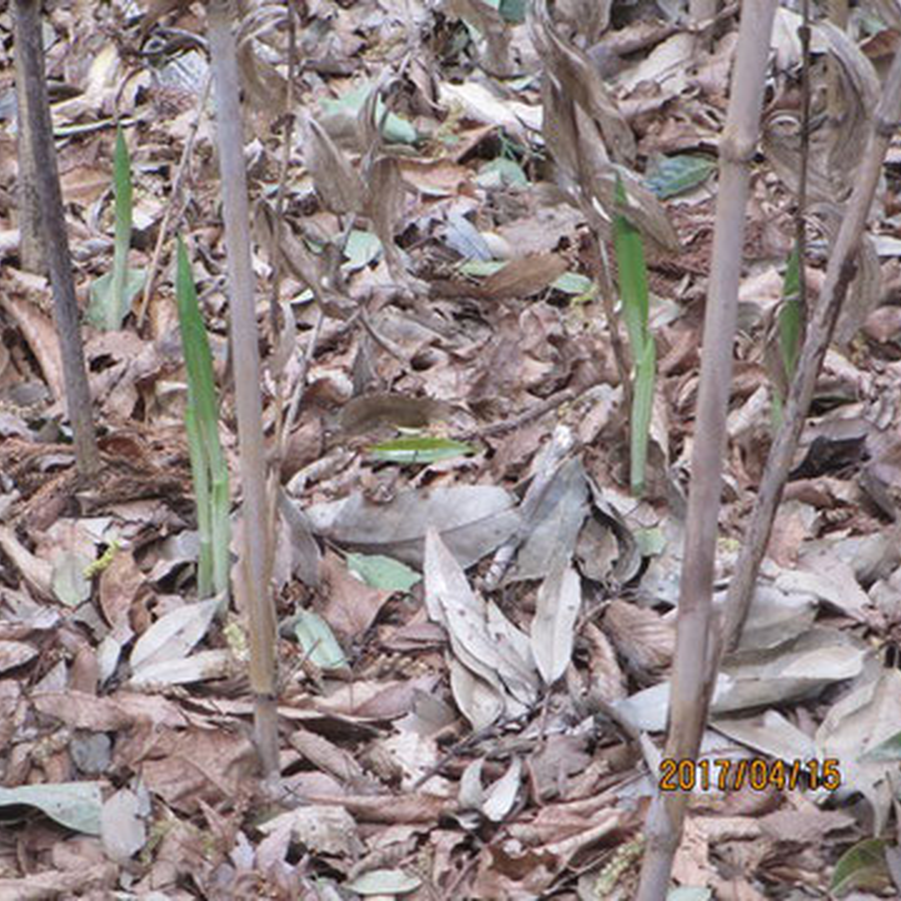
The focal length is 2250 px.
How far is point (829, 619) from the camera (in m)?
1.283
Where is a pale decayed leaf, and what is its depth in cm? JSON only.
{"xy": [416, 516], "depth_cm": 136.2}
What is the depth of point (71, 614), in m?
1.327
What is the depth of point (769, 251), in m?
1.600
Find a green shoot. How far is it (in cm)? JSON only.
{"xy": [203, 436], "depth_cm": 126.5}
